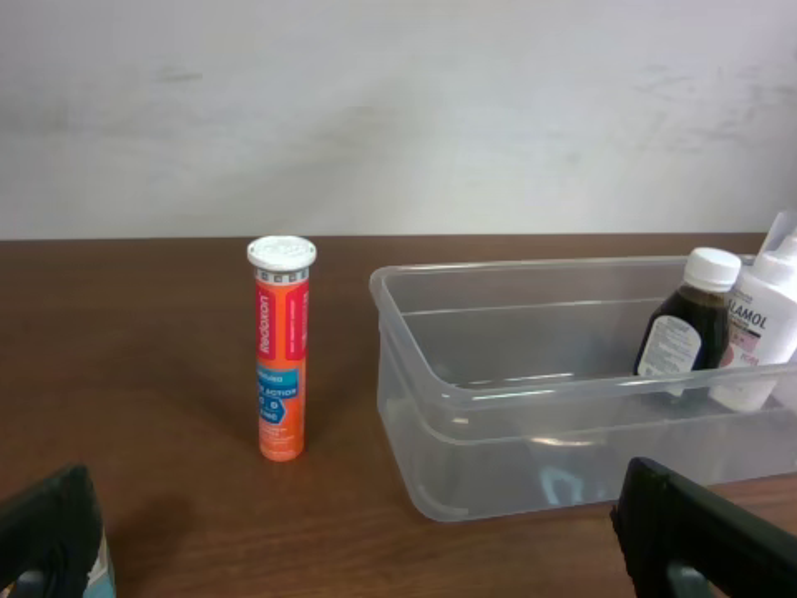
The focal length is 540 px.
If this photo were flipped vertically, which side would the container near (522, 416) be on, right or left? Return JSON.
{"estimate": "right"}

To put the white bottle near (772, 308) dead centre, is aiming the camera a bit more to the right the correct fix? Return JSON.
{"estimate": "yes"}

